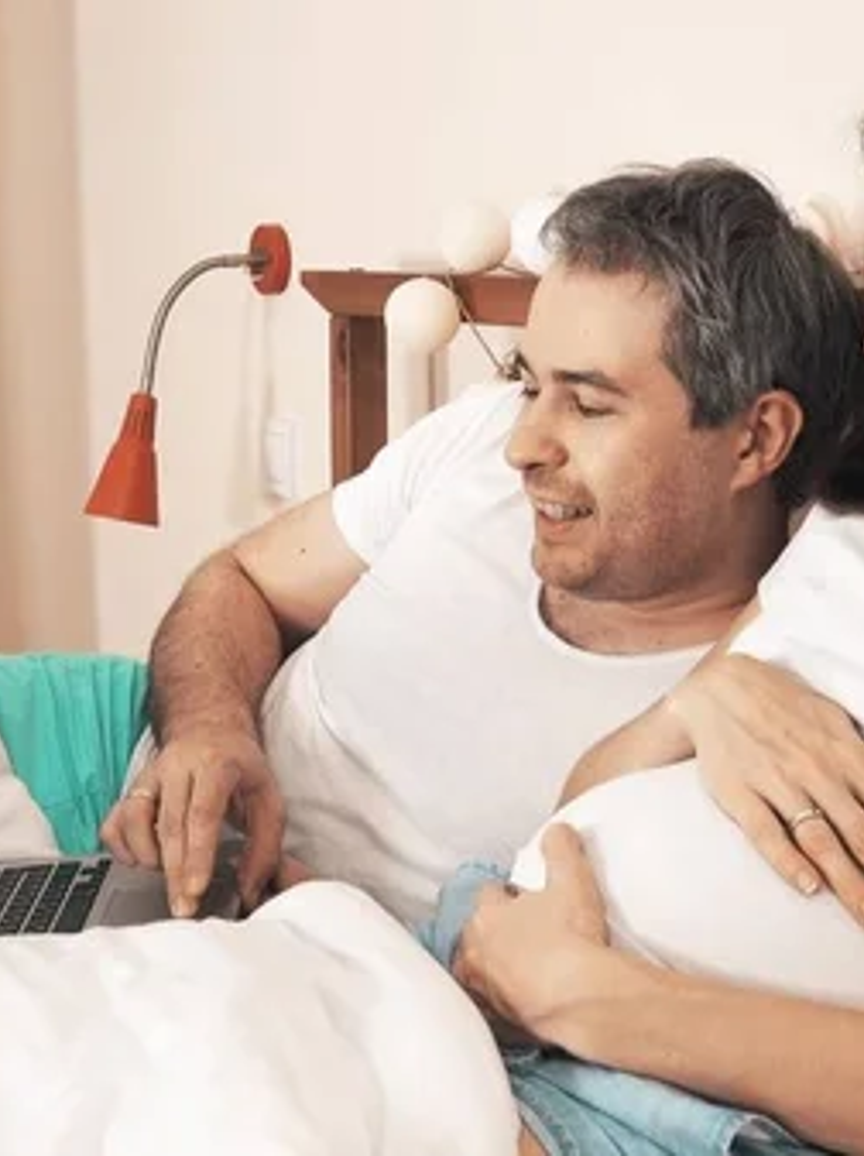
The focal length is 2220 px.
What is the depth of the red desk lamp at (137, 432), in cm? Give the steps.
Opposite edges: (262, 222), (101, 518)
Actual size: about 34.3 cm
Size in pixels = sqrt((262 - 101)^2 + (518 - 222)^2) = 337 px
Depth = focal length * actual size / size in pixels = 2220 * 34.3 / 337 = 226.0 cm
